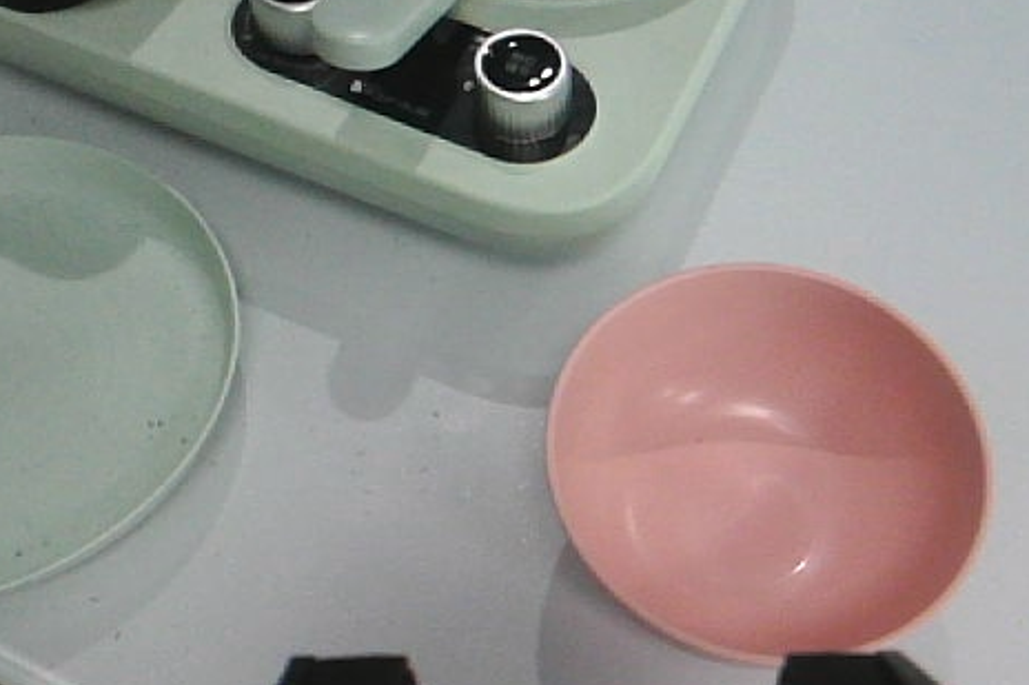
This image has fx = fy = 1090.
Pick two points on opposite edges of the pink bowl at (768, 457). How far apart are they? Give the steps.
True size ≈ 13.3 cm
Opposite edges: (555, 495), (981, 425)
Size in the image = √((981 - 555)² + (495 - 425)²) = 432 px
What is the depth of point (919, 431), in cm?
36.5
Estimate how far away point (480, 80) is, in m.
0.360
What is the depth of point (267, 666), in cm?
35.1
